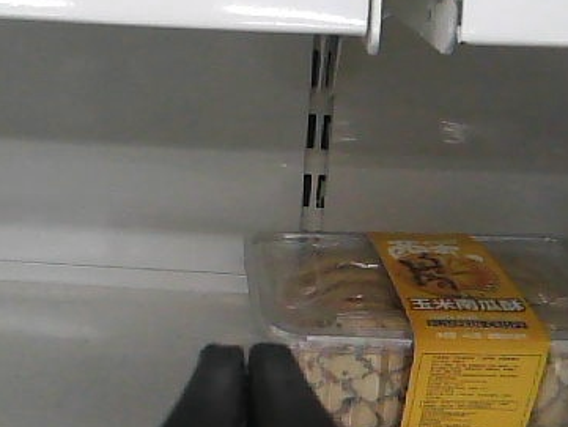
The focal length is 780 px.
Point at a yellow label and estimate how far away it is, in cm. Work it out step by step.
Pixel: (480, 342)
Endpoints: (414, 345), (547, 329)
Size in the image = √((547 - 414)² + (345 - 329)²) = 134 px
Actual size ≈ 7.5 cm
Distance = focal length · actual size / size in the image = 780 · 7.5 / 134 = 43.7 cm
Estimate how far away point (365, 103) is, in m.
0.593
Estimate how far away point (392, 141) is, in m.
0.602
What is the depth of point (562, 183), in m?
0.605
